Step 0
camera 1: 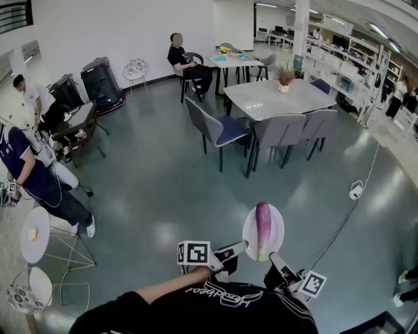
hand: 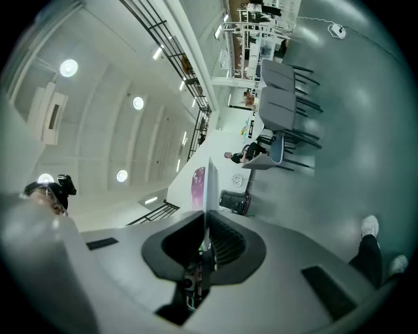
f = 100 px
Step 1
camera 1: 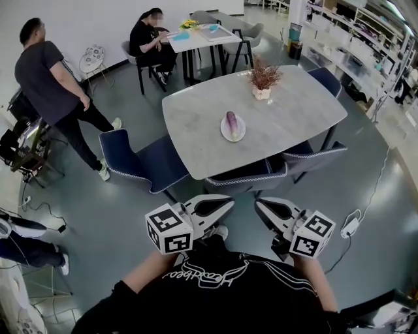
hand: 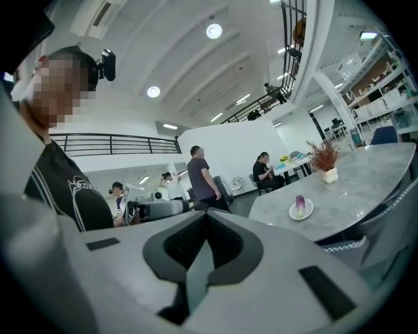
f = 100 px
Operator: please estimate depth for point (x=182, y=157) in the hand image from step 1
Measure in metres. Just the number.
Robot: 5.11
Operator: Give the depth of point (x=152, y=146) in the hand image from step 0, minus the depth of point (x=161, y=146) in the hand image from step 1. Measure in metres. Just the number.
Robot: 1.81
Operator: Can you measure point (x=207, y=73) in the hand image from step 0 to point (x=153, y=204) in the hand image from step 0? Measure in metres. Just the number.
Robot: 8.26
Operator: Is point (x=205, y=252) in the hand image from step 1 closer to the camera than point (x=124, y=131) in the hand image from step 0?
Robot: Yes
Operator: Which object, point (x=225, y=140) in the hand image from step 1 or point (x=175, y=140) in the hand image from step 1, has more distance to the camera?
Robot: point (x=175, y=140) in the hand image from step 1
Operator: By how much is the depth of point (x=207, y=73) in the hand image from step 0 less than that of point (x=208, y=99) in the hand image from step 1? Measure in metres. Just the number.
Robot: 3.27
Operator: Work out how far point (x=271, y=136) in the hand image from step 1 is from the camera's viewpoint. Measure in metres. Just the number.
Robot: 2.89
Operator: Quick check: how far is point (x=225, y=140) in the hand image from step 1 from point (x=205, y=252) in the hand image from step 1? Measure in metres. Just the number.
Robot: 3.57
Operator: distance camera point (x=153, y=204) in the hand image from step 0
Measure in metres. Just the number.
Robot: 6.32
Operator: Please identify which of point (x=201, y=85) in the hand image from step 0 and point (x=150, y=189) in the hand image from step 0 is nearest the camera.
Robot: point (x=201, y=85) in the hand image from step 0
